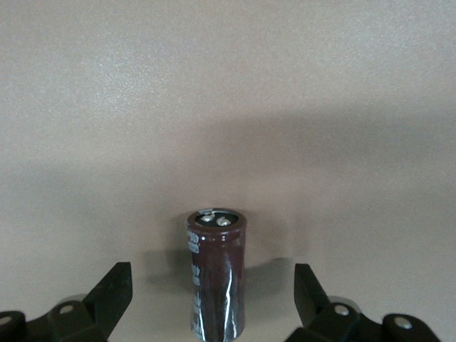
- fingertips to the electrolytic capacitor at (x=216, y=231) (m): 0.054
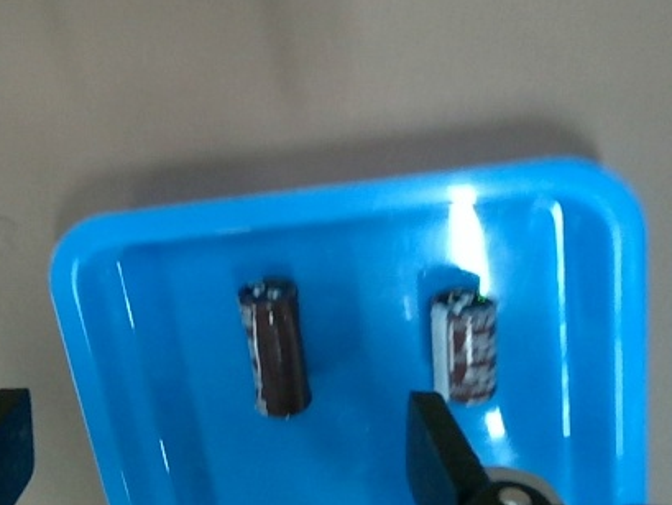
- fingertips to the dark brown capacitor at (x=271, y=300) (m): 0.127
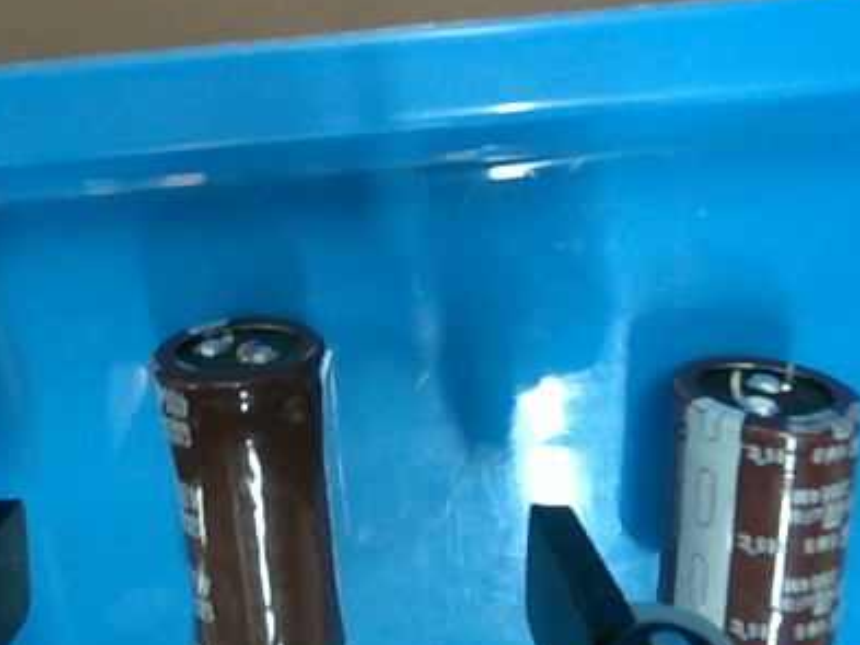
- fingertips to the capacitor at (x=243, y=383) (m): 0.050
